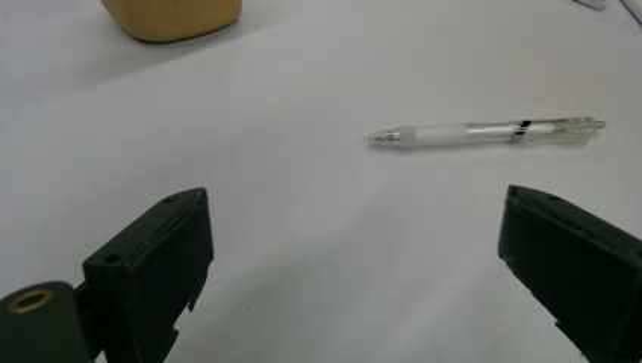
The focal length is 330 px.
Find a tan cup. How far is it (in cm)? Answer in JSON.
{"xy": [171, 17], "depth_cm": 19.4}
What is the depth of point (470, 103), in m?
0.210
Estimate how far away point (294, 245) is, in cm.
14.2
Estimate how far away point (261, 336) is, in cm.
12.0
